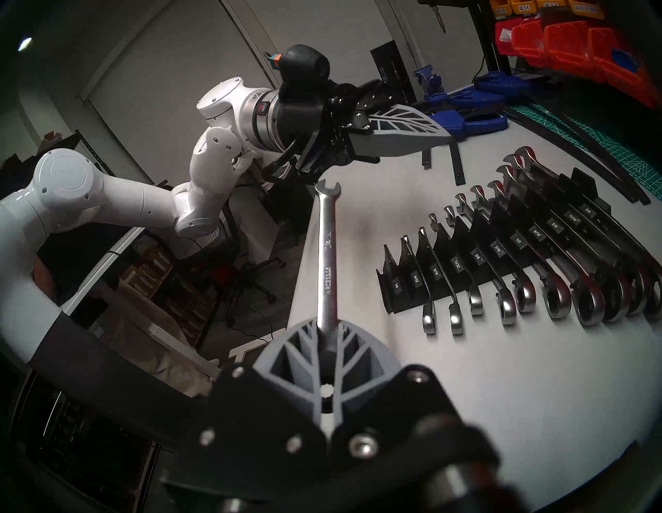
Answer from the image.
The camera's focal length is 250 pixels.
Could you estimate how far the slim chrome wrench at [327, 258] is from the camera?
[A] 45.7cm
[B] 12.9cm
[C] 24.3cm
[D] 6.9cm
B
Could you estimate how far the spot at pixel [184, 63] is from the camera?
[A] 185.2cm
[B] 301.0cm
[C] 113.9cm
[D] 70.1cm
A
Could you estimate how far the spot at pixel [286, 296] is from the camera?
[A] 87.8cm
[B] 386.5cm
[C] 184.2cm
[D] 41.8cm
C
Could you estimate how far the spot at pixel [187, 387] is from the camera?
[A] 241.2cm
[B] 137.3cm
B
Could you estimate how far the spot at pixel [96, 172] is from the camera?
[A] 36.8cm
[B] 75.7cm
A
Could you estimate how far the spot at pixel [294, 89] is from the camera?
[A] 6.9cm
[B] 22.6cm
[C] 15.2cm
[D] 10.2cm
B
